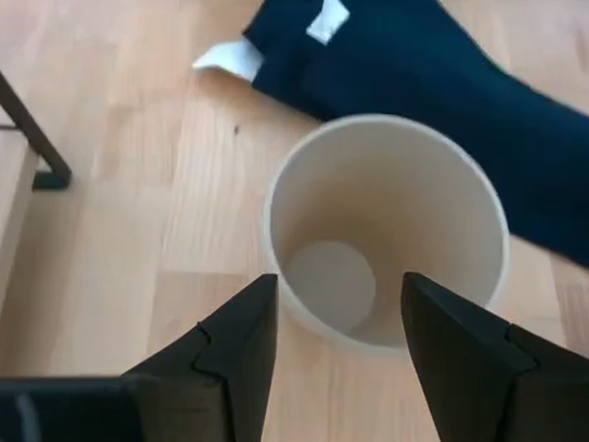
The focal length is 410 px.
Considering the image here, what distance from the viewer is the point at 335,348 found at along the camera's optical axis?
21.8 centimetres

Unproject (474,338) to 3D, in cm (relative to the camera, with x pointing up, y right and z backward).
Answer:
(-2.0, 3.1, -6.9)

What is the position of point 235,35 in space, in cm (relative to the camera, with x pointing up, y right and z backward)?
(13.2, -4.2, -29.1)

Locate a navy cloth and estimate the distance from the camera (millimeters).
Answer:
(502, 132), 243 millimeters

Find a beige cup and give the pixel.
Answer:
(383, 232)

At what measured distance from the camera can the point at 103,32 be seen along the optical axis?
28.0cm

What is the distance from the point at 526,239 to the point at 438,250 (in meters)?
0.127

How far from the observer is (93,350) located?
0.678ft

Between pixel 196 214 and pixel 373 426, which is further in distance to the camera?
pixel 196 214

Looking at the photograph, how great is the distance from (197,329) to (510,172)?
0.238m

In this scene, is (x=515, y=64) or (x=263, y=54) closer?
(x=263, y=54)

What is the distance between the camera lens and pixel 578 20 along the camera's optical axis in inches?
13.21

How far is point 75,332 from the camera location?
0.209m

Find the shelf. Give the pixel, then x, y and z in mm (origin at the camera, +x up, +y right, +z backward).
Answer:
[3, 96], at (52, -120, -169)

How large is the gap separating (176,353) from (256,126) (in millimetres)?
217

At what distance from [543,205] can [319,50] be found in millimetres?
170

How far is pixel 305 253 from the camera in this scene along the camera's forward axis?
0.734 ft

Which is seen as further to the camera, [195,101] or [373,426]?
[195,101]

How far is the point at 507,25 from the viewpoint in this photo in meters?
0.323

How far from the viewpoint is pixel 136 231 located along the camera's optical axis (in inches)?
9.11
